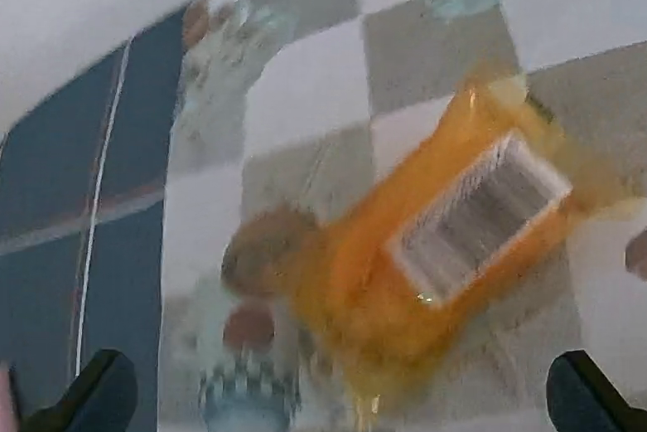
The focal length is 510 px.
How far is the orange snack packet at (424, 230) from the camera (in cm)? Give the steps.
Physical size ≈ 4.7 cm
Edge pixels: (380, 182), (489, 301)
Size in the image = √((489 - 380)² + (301 - 182)²) = 161 px
Distance from the camera = focal length × physical size / size in the image = 510 × 4.7 / 161 = 14.9 cm
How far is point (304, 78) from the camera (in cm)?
24.3
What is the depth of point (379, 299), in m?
0.141
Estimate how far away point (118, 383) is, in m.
0.095
